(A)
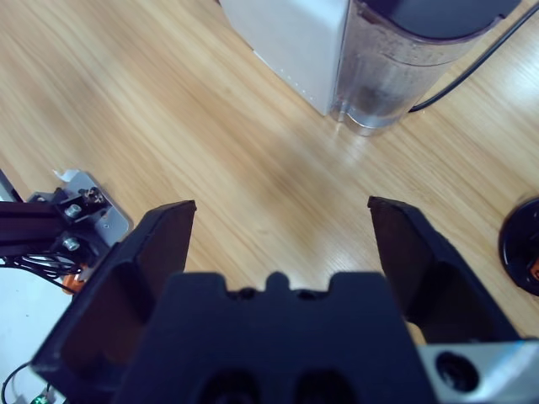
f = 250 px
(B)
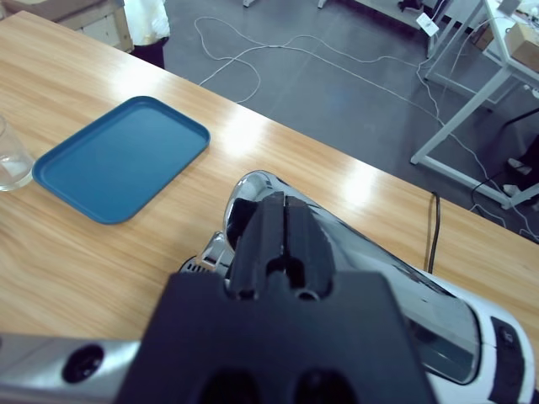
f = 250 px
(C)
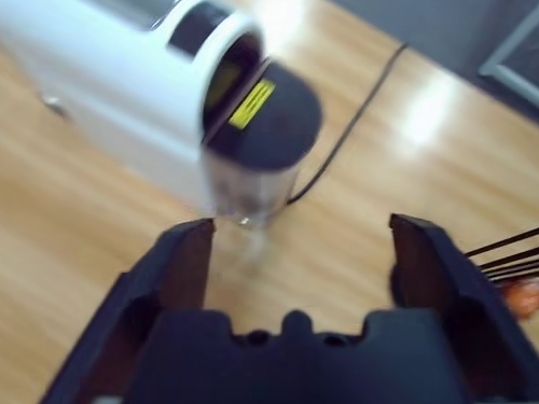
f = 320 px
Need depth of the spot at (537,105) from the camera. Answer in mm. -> 1521 mm
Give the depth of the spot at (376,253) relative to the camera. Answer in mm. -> 403 mm
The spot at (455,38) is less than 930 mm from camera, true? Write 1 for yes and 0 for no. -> 0
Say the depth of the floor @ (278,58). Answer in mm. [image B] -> 1998 mm
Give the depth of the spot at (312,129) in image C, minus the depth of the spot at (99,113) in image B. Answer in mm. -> -172 mm
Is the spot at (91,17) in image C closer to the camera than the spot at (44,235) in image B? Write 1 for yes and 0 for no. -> 1
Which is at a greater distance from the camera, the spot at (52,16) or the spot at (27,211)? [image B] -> the spot at (52,16)
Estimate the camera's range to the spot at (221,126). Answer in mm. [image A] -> 321 mm
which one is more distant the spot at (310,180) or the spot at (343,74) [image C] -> the spot at (343,74)
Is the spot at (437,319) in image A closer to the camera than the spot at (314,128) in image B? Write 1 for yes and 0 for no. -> 1
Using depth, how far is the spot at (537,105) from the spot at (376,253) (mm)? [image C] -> 1716 mm
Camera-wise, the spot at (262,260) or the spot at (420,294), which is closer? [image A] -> the spot at (420,294)
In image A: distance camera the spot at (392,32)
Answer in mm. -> 137 mm
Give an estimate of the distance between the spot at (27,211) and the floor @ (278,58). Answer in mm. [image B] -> 2107 mm
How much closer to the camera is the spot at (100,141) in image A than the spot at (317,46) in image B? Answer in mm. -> 1878 mm
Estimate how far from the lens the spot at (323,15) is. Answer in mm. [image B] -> 2569 mm
